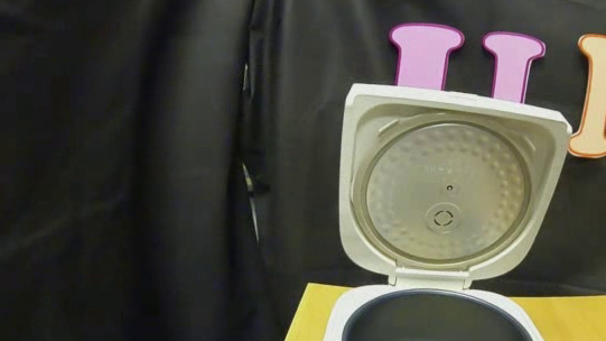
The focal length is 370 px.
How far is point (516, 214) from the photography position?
1.058 feet

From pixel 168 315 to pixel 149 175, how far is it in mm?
305

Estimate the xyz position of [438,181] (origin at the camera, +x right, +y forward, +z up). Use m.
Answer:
(0.132, 0.332, -0.011)

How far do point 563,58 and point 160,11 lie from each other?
0.719 metres

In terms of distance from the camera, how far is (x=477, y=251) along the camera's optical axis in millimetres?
355

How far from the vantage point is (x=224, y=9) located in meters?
0.583

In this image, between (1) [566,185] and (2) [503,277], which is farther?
(2) [503,277]

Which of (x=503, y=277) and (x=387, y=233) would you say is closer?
(x=387, y=233)

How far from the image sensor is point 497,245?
0.343 m

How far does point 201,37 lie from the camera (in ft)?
1.875

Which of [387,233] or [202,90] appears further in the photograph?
[202,90]

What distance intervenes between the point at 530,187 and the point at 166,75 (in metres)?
0.554

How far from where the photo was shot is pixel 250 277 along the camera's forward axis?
2.443ft

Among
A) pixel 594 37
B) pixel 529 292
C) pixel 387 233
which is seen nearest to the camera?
pixel 387 233

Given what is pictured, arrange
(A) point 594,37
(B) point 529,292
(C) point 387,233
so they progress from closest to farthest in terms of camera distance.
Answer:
(C) point 387,233
(A) point 594,37
(B) point 529,292

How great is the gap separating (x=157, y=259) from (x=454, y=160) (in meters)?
0.535

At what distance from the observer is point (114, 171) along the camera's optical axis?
1.610 ft

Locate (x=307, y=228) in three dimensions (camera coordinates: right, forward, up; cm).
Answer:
(0.6, 71.0, -12.9)

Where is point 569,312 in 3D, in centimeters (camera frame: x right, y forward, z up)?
(49.5, 49.5, -31.2)

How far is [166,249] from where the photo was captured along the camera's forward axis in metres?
0.610

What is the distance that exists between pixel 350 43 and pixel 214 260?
54.0 cm

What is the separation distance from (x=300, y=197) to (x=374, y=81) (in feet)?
0.959

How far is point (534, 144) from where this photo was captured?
0.282m
